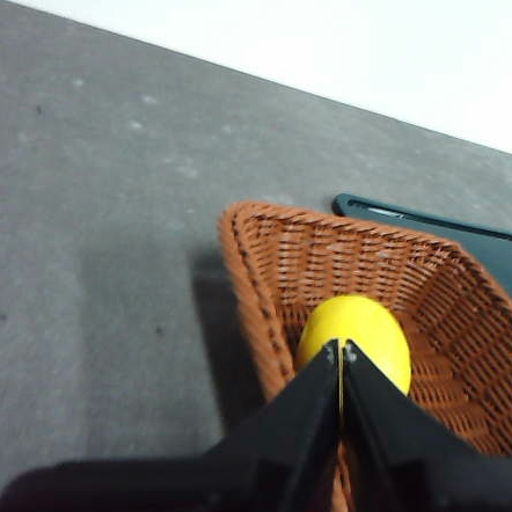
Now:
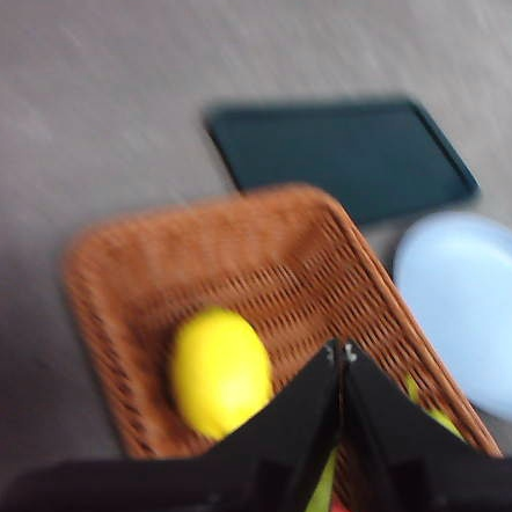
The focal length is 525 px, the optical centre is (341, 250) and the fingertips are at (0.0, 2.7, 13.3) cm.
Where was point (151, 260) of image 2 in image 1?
[292, 248]
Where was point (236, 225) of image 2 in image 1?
[371, 247]
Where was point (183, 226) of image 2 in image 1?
[326, 224]
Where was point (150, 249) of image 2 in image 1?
[293, 237]
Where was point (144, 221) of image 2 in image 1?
[295, 205]
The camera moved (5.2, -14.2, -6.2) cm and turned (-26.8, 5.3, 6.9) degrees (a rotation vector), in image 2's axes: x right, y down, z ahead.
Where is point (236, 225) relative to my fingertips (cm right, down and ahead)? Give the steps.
In image 1: (371, 247)
Lens distortion: small
With the camera's turn undone = (371, 247) rotated by (26.8, -5.3, -6.9) degrees = (305, -19)
Disparity in y = -19 - 225 = -244 px
Pixels from centre = -19 - 250 = -269 px
Depth = (focal length * move down - pixels from centre * move ahead) / disparity = (525 * (-14.2) - (-269) * (-6.2)) / (-244) = (-7455 - 1667.8) / (-244) = -9122.8 / (-244) = 37.4 cm
Right of the camera = (x - centre x) * depth / focal length = (236 - 341) * 37.4 / 525 = -7.5 cm
Down from the camera = (y - centre y) * depth / focal length = (225 - 250) * 37.4 / 525 = -1.8 cm
Offset = (right, down, depth) - fingertips = (-7.5, -1.8, 37.4) - (0.0, 2.7, 13.3) = (-7.5, -4.5, 24.1) cm
Between the fingers? no
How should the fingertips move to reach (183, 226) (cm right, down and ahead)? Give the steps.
In image 1: (326, 224)
Lens distortion: small
With the camera's turn undone = (326, 224) rotated by (26.8, -5.3, -6.9) degrees = (250, -44)
Disparity in y = -44 - 226 = -270 px
Pixels from centre = -44 - 250 = -294 px
Depth = (focal length * move down - pixels from centre * move ahead) / disparity = (525 * (-14.2) - (-294) * (-6.2)) / (-270) = (-7455 - 1822.8) / (-270) = -9277.8 / (-270) = 34.4 cm
Right of the camera = (x - centre x) * depth / focal length = (183 - 341) * 34.4 / 525 = -10.4 cm
Down from the camera = (y - centre y) * depth / focal length = (226 - 250) * 34.4 / 525 = -1.6 cm
Offset = (right, down, depth) - fingertips = (-10.4, -1.6, 34.4) - (0.0, 2.7, 13.3) = (-10.4, -4.3, 21.1) cm
Between the fingers? no
